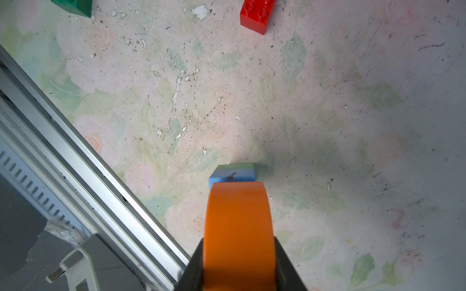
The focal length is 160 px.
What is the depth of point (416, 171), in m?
0.216
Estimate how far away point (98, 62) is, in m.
0.220
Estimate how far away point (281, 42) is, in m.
0.204
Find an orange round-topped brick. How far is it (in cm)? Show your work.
Position in the image: (238, 252)
Opposite edges: (204, 236), (273, 236)
Size in pixels = 273 − 204 = 69 px
Real size ≈ 3.2 cm
Depth = focal length × real size ÷ size in pixels = 160 × 3.2 ÷ 69 = 7.4 cm
